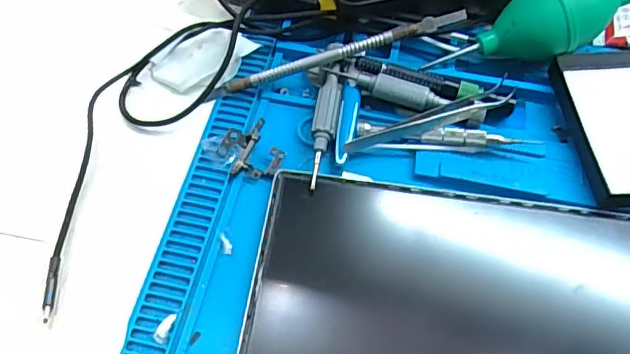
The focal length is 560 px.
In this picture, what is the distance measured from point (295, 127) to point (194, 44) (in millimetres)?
91

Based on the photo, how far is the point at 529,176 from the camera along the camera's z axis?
34.2cm

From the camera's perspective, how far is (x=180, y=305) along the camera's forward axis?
0.979 ft

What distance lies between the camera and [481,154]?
1.152ft

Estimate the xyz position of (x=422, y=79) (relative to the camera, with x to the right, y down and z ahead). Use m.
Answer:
(0.071, -0.064, 0.367)

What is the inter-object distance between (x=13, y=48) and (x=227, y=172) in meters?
1.35

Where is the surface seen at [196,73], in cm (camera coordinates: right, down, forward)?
(-8.0, -7.0, 37.5)

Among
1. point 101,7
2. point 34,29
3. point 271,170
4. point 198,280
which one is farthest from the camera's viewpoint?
point 101,7

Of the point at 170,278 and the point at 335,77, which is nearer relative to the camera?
the point at 170,278

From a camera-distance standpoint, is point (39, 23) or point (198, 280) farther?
point (39, 23)

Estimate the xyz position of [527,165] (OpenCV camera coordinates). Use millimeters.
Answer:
(133, -7, 347)

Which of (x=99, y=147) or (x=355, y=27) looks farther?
(x=355, y=27)

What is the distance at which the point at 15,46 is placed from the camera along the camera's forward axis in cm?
143.7

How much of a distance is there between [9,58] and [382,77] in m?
1.34

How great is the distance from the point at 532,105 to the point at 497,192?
0.08 metres

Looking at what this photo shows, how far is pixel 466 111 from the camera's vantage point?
353 mm

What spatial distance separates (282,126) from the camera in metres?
0.36

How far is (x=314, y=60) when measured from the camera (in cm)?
37.1

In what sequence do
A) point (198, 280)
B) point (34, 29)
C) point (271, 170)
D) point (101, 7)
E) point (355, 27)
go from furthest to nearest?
point (101, 7) > point (34, 29) > point (355, 27) > point (271, 170) > point (198, 280)

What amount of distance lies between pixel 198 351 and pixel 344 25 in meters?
0.24

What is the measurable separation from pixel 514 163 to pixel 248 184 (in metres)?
0.17

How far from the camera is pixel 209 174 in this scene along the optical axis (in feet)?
1.13

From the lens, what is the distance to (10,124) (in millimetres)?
1324
